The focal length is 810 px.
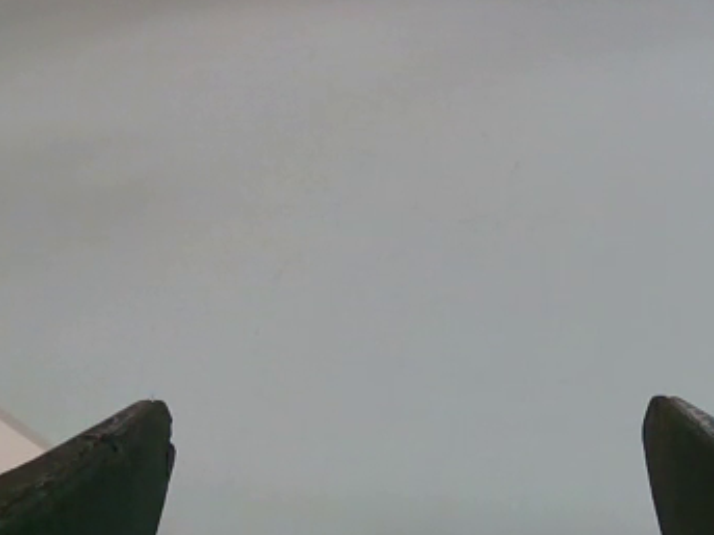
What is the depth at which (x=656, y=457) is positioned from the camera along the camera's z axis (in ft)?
0.450

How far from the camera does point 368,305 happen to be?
0.451 metres

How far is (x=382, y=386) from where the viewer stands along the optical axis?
43.0 centimetres

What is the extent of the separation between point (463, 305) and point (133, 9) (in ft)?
1.119

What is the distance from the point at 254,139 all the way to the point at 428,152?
0.382ft

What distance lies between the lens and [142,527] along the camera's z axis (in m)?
0.134

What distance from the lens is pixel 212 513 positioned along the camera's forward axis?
440mm

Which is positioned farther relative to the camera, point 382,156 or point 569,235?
point 382,156

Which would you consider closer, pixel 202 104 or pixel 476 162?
pixel 476 162

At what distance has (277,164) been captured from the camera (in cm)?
50.7

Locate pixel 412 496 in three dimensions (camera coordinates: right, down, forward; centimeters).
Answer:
(2.8, 11.6, 40.4)

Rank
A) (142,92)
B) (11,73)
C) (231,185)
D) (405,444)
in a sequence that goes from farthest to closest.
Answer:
(11,73) > (142,92) > (231,185) > (405,444)

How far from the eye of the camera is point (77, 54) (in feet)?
1.984

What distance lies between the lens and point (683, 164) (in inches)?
16.39

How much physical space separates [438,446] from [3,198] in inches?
14.23

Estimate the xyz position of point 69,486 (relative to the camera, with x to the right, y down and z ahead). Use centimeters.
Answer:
(-3.8, 2.9, 10.8)

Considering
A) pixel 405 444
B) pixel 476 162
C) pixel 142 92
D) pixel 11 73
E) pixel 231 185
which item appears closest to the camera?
pixel 405 444

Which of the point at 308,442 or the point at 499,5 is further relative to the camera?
the point at 499,5

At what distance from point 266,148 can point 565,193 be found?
0.189 m

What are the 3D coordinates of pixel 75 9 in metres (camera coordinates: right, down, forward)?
(-0.205, -0.188, 0.623)

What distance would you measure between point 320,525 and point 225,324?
133 millimetres

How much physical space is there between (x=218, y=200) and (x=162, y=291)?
0.066 metres

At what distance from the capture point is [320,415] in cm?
43.7
